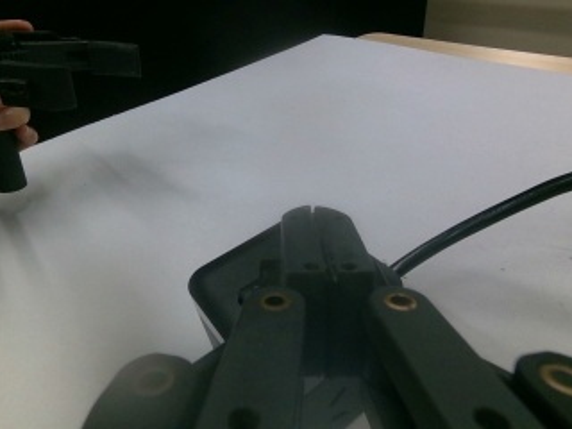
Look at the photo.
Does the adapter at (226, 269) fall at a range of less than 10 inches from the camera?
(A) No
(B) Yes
B
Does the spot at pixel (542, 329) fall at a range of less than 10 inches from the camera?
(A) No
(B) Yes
B
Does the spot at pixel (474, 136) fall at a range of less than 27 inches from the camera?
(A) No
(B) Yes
B
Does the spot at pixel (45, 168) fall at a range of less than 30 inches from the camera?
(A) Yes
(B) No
A
